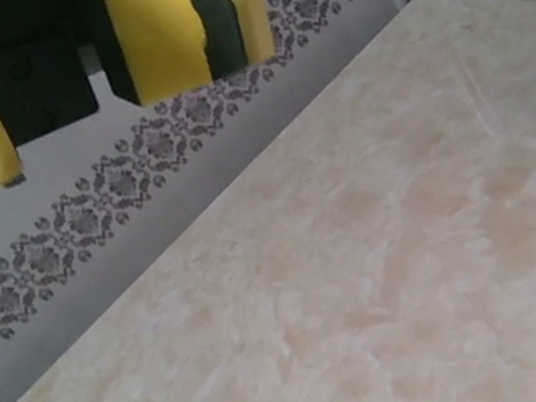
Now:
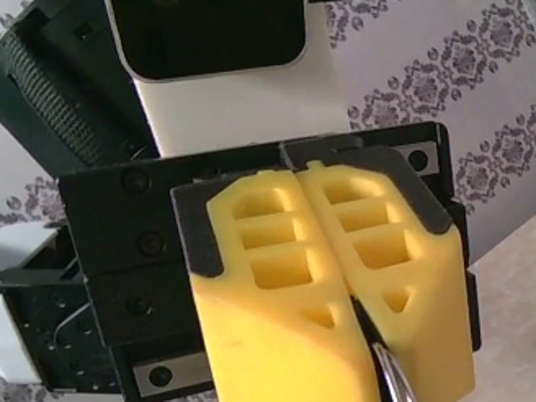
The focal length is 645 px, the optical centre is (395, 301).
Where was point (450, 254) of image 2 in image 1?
moved
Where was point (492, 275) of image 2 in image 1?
[299, 143]
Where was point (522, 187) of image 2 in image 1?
[321, 45]
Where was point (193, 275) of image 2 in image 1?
moved
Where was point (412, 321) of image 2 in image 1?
moved
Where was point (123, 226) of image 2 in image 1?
moved
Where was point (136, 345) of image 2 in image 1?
moved
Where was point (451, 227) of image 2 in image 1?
moved
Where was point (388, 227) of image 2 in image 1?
moved
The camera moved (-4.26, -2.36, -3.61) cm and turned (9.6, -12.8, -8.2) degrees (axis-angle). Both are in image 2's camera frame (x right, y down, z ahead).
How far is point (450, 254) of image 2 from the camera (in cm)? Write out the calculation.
Same point in image 1: it moved, so can't triangulate
Depth by eye ≈ 11.8 cm
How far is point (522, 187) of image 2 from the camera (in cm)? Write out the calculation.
Same point in image 1: (321, 45)
Lens distortion: small
Without the rotation = (321, 45) rotated by (-9.6, 12.8, 8.2) degrees = (494, 165)
Shift in x = 494 − 522 = -28 px
Pixels from centre = 494 − 395 = 99 px
Depth = (focal length × move right − pixels from centre × move ahead) ÷ shift = (645 × (-4.26) − 99 × (-3.61)) ÷ (-28) = (-2747.7 − (-357.39)) ÷ (-28) = -2390.31 ÷ (-28) = 85.4 cm
